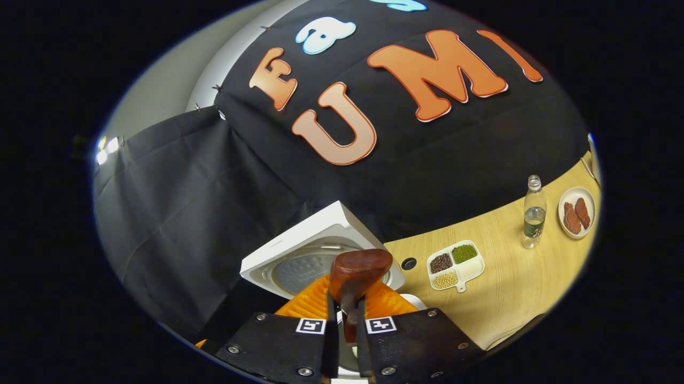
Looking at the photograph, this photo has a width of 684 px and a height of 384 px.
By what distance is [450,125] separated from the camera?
40.5 cm

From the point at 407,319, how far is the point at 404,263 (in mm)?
567

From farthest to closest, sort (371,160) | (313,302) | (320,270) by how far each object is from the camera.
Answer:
(371,160)
(320,270)
(313,302)

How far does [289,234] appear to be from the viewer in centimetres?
20.7

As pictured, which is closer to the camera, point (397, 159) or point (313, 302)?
point (313, 302)

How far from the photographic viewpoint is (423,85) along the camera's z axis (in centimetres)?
36.3

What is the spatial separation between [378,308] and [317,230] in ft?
0.367

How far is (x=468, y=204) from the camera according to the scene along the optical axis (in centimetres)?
52.7

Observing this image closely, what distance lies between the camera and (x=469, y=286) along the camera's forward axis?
11.47 inches

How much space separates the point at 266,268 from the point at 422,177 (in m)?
0.550

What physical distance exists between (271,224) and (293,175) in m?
0.306

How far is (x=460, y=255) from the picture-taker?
15.61 inches

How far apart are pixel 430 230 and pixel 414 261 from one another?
0.683ft

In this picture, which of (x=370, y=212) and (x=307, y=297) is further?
(x=370, y=212)

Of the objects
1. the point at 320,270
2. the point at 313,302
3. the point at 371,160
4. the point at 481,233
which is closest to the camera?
the point at 313,302

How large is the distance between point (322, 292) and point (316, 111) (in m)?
0.633

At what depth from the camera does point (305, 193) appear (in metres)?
0.852

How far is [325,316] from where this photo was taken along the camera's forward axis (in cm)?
7.4

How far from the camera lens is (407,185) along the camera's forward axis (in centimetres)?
59.4

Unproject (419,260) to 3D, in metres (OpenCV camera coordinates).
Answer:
(0.265, 0.257, 0.520)

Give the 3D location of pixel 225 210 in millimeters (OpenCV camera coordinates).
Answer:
(-566, 82, 692)

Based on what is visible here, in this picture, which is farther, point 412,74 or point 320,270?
point 412,74

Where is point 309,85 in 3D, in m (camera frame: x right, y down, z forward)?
(-0.123, -0.455, 0.496)
